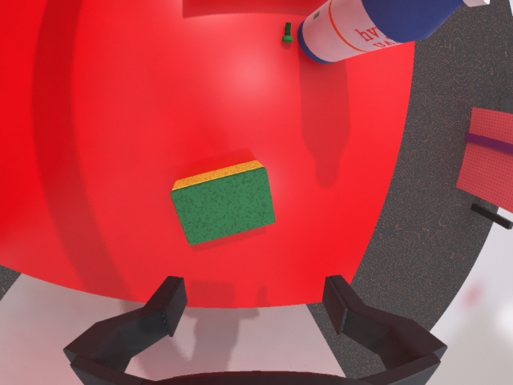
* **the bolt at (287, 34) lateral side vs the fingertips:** Right
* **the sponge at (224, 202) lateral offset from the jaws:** Left 28 millimeters
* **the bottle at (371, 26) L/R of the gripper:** Right
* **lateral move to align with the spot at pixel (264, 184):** Right 10 millimeters
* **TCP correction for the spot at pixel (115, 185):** Left 155 millimeters / up 44 millimeters
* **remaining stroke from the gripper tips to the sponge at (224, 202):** 102 millimeters
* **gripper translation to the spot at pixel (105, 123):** Left 157 millimeters / up 112 millimeters / forward 99 millimeters
